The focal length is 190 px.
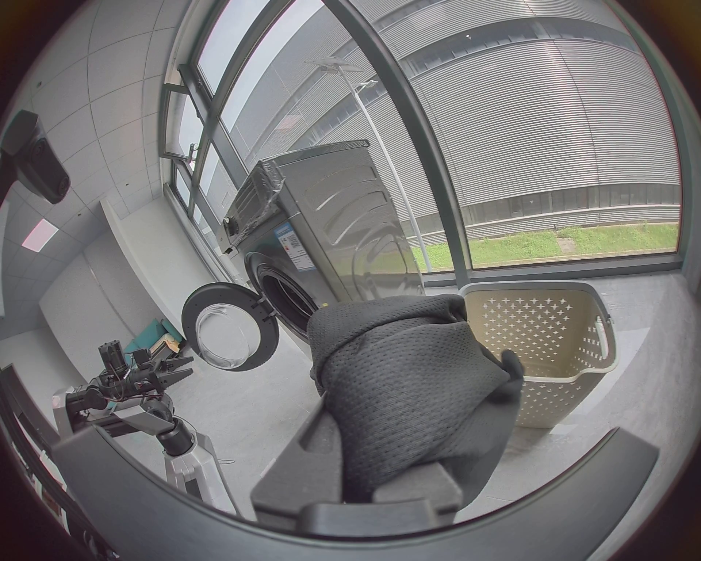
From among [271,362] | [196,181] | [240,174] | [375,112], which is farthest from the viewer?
[196,181]

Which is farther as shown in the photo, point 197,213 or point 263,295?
point 197,213

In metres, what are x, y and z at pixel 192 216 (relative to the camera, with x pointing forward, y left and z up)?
(3.035, 3.204, 1.267)

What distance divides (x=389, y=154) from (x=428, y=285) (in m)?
0.77

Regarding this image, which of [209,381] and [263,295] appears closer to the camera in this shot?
[263,295]

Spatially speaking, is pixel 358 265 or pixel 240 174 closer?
pixel 358 265

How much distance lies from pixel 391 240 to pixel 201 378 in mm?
2141

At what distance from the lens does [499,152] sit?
0.57 metres

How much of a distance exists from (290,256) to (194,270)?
408.8cm

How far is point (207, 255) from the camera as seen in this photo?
339.0 cm

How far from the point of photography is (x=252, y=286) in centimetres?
76.7

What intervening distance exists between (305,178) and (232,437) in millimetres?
1275

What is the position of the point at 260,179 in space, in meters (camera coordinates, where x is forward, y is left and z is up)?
(0.305, 0.166, 0.185)

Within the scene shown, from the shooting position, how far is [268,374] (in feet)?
3.64

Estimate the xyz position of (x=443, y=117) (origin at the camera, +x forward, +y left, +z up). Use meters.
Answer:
(0.606, -0.398, 0.692)

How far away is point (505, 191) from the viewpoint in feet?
2.16

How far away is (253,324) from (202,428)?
1.00 metres

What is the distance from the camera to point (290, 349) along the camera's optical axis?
1244mm

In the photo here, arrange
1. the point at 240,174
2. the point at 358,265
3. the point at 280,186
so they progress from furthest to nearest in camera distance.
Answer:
the point at 240,174 → the point at 358,265 → the point at 280,186

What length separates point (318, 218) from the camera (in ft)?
1.24

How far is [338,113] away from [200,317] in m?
1.19

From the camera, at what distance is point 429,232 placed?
3.160 feet

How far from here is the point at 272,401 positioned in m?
0.89
